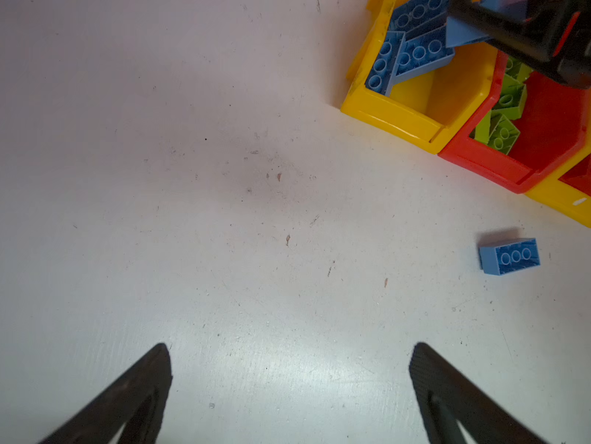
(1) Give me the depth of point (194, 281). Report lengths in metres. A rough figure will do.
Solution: Roughly 0.24 metres from the viewpoint.
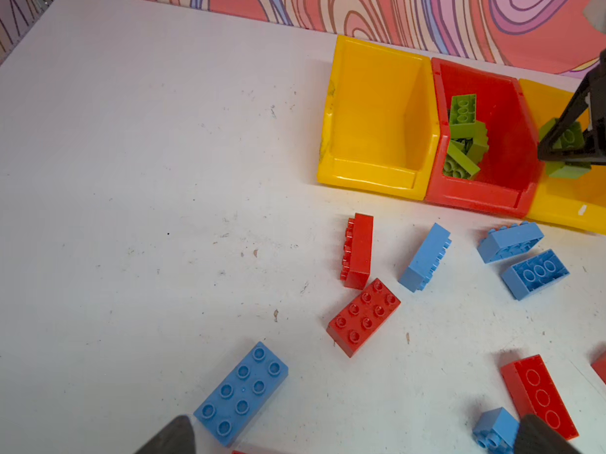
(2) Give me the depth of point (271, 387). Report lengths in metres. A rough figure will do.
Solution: Roughly 0.25 metres from the viewpoint.
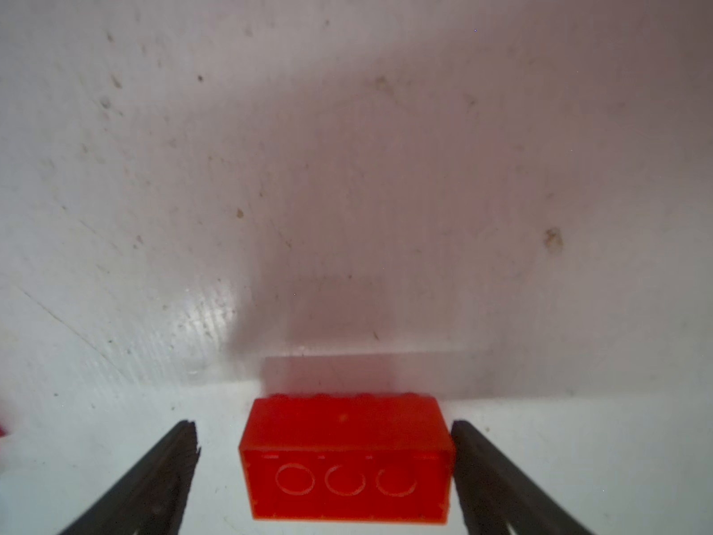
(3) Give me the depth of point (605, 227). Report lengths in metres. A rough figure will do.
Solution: Roughly 0.09 metres from the viewpoint.
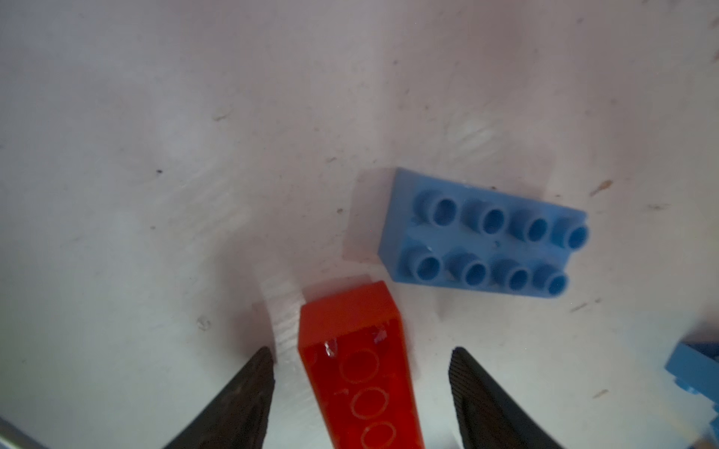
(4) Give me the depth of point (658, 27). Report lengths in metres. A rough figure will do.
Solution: Roughly 0.09 metres from the viewpoint.
